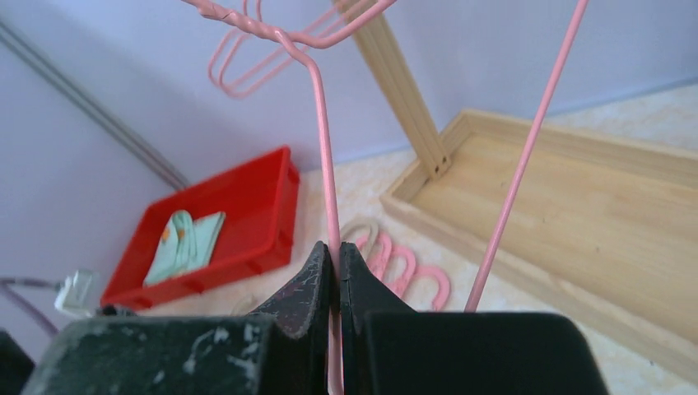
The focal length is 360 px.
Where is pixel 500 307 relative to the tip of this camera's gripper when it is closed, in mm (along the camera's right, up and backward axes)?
(195, -115, -298)

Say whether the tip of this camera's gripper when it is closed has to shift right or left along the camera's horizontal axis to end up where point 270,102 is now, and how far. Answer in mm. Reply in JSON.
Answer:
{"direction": "left", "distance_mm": 163}

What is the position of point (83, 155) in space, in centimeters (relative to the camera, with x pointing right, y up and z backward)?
(-60.2, 10.0, -79.6)

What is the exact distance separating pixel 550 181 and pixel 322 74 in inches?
17.14

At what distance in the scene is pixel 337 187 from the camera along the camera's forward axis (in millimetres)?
748

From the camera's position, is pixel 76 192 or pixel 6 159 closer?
pixel 6 159

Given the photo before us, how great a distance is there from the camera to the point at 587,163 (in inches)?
20.20

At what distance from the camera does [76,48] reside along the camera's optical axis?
71.6 cm

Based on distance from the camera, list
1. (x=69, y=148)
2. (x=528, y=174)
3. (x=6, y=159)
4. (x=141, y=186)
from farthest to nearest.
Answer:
(x=141, y=186) > (x=69, y=148) > (x=6, y=159) > (x=528, y=174)

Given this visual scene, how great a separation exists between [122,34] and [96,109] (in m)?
0.232

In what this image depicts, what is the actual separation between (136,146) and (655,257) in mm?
1032

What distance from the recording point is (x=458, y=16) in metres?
0.557

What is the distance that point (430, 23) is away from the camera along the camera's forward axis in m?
0.572

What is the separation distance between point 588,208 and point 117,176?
96.9cm

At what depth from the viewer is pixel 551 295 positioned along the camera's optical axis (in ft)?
1.308

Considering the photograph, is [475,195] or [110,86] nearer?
[475,195]

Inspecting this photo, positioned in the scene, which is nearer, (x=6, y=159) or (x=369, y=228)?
(x=369, y=228)

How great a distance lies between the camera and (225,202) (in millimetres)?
884

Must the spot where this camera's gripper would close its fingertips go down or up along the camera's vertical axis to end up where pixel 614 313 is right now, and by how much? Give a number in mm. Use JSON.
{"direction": "down", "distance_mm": 92}

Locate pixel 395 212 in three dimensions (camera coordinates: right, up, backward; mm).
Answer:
(76, -21, -590)

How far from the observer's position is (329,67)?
66.1 centimetres

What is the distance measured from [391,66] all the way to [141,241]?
2.406 feet

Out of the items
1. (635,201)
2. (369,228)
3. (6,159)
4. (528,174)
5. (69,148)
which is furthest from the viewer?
(69,148)

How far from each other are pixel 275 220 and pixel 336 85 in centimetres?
28.5

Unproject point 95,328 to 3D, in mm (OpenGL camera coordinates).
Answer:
(-24, -12, -33)

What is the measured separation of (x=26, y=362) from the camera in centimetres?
33.6

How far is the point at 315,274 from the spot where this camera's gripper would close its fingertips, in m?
0.046
